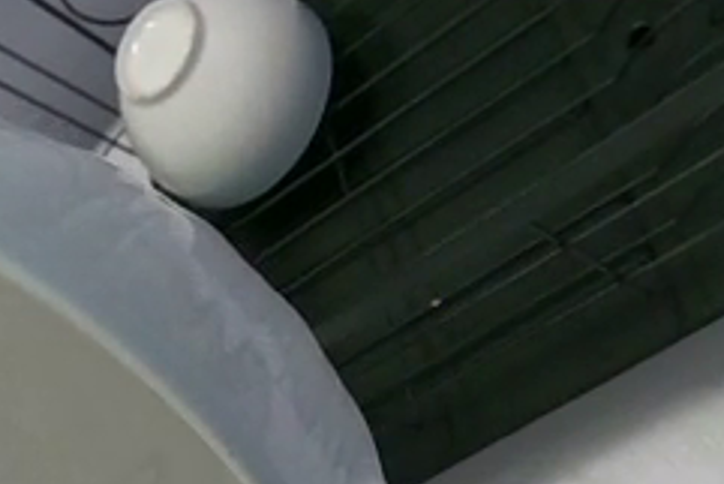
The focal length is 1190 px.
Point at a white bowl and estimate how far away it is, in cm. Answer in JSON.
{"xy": [220, 70], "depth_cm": 56.3}
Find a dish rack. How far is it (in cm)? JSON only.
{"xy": [722, 10], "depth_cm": 52.2}
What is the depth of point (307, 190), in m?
0.626
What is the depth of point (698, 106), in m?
0.335
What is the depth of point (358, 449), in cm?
12.3
